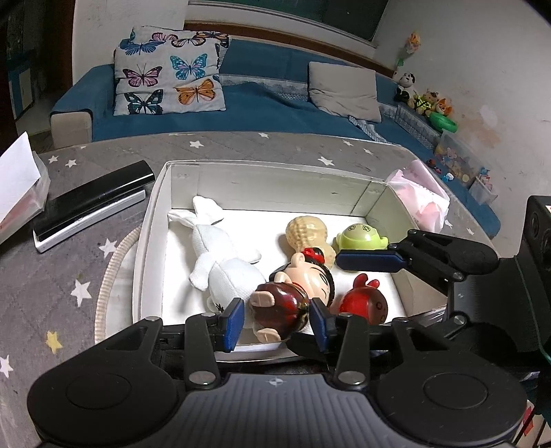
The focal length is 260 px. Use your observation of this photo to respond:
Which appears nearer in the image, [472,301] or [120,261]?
[472,301]

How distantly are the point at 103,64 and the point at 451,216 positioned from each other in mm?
1989

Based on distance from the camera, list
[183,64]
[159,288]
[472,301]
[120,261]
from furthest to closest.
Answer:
[183,64]
[120,261]
[159,288]
[472,301]

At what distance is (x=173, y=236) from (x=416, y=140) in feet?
7.247

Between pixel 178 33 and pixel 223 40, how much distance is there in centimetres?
27.5

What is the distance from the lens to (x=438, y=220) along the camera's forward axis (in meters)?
0.345

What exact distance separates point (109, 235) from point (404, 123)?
94.64 inches

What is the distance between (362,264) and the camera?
0.666ft

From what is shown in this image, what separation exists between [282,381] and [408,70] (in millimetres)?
2862

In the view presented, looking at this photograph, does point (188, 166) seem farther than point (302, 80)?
No

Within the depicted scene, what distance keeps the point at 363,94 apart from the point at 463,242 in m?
1.991

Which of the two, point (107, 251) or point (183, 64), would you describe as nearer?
point (107, 251)

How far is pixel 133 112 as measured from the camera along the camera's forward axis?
3.328ft

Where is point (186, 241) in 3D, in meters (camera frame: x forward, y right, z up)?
(0.270, -0.100, 0.002)

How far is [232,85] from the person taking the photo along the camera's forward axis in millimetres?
1460

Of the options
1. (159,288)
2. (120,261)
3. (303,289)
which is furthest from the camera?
(120,261)

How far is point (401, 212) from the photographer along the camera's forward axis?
303 millimetres

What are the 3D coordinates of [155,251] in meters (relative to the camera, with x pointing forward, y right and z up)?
(0.203, -0.105, -0.007)

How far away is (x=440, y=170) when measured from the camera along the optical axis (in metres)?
1.514

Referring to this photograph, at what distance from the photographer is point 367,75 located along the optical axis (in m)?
1.613

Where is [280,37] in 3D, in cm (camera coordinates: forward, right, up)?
(159.3, 2.6, 166.7)

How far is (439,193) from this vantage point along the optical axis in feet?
1.234

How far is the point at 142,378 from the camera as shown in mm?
53
